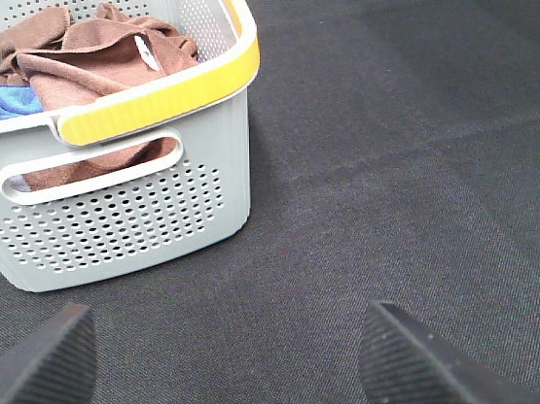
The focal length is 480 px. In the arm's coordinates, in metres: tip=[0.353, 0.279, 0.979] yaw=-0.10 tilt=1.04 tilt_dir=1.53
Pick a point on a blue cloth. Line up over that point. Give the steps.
Blue cloth: at (3, 103)
Spot straight below the gripper: below the picture
Error right in the picture ≈ -0.238 m
Error up in the picture ≈ 0.334 m
Picture right, in the arm's axes = (cos(yaw), sin(yaw)) = (cos(-0.10), sin(-0.10)) = (0.995, -0.100)
Picture up, in the arm's axes = (-sin(yaw), cos(yaw)) = (0.100, 0.995)
Move = error right × picture right + error up × picture up = -0.238 × (0.995, -0.100) + 0.334 × (0.100, 0.995) = (-0.203, 0.356) m
New position = tip + move = (0.353, 0.279) + (-0.203, 0.356) = (0.150, 0.635) m
Distance to move = √((-0.203)² + 0.356²) = 0.410 m
Lined up before the move (within 0.02 m)? 0.410 ≥ 0.02, so no
